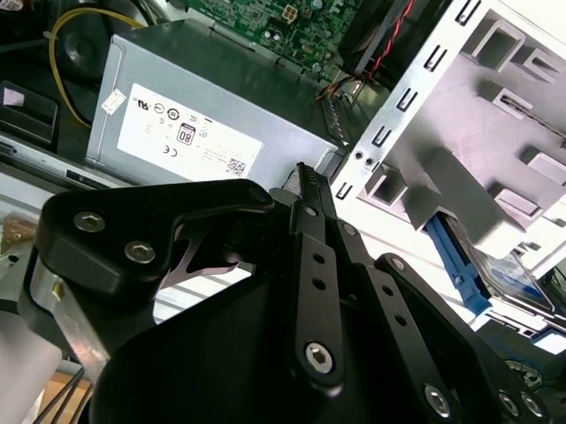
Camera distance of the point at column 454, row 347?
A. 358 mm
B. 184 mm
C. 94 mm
C.
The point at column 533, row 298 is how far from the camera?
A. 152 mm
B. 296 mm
B.
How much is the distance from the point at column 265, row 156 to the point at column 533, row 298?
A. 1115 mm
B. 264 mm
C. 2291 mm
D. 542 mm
B.
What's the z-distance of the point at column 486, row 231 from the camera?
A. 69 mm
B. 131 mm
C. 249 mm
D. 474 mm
C.
